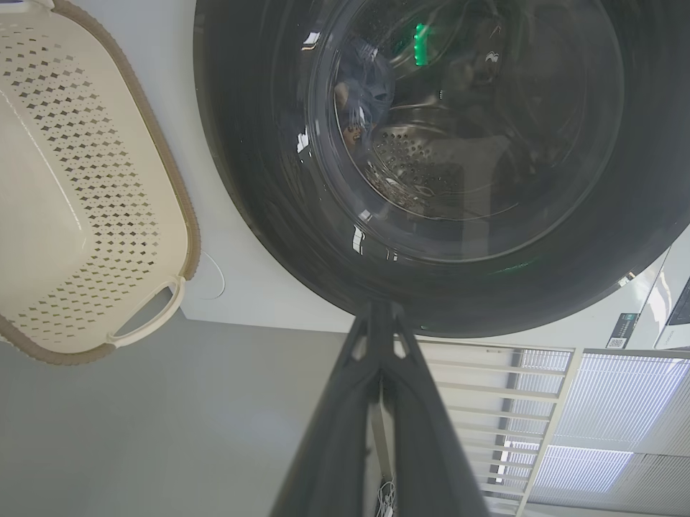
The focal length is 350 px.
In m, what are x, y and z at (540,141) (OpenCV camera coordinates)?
(0.183, -0.110, 0.307)

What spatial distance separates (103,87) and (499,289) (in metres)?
0.452

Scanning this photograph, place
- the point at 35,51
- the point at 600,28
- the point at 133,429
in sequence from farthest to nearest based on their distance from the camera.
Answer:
the point at 133,429 > the point at 35,51 > the point at 600,28

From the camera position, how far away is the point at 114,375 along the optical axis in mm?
499

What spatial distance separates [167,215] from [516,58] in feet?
1.337

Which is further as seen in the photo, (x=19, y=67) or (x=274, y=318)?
(x=274, y=318)

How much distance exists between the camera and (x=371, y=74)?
32.4 centimetres

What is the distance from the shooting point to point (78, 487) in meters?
0.454

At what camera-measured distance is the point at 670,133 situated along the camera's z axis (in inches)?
9.42

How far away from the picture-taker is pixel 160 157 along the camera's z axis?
1.321 ft

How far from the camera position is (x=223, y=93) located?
316mm

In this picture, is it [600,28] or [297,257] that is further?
[297,257]

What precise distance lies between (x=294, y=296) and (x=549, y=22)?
41.7cm

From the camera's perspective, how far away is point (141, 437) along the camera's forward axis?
0.542 m

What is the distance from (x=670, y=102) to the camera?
0.231 m

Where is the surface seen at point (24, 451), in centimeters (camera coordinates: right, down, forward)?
(-33.8, 20.4, 39.5)

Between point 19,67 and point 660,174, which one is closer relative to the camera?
point 660,174

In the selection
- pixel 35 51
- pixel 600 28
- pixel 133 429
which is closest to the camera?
pixel 600 28

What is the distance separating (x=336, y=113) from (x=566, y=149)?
0.734ft

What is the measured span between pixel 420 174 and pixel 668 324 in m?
0.354

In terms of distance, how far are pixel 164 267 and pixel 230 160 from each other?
17.0cm

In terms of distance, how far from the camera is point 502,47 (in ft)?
0.923

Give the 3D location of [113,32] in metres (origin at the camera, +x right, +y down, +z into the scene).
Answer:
(-0.221, -0.216, 0.344)
